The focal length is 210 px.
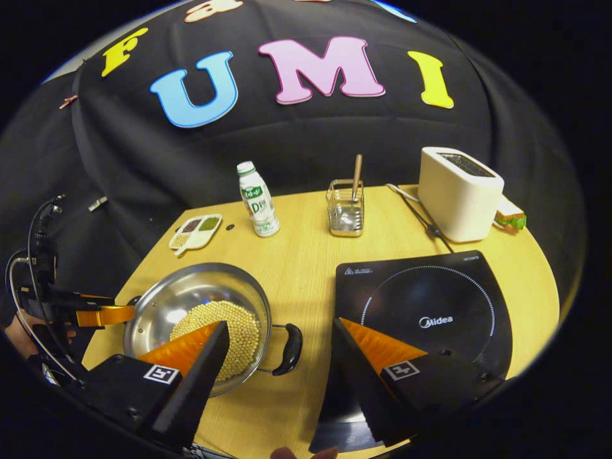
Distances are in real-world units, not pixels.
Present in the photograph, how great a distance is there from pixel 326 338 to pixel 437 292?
184mm

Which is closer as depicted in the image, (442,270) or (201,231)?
(442,270)

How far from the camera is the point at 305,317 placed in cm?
30.8

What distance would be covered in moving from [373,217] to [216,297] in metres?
0.42

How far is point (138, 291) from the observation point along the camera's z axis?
1.263 ft

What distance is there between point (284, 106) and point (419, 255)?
0.65 meters

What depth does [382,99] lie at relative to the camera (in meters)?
0.55

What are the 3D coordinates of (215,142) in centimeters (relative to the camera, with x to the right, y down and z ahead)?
(-31.3, -36.2, 62.8)

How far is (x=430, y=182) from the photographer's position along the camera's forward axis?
0.42m

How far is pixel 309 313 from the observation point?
313 mm

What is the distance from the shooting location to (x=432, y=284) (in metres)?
0.26

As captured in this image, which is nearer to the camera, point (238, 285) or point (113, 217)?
point (238, 285)

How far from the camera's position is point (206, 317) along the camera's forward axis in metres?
0.30

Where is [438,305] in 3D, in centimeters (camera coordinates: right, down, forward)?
(19.1, 11.7, 22.6)

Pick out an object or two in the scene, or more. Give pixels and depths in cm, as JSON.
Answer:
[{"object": "induction cooktop", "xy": [424, 315], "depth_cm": 22.1}, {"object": "counter", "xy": [303, 268], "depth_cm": 40.7}]

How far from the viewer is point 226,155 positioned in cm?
67.0

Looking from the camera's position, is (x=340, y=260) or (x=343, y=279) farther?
(x=340, y=260)

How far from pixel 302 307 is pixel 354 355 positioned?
0.809 ft
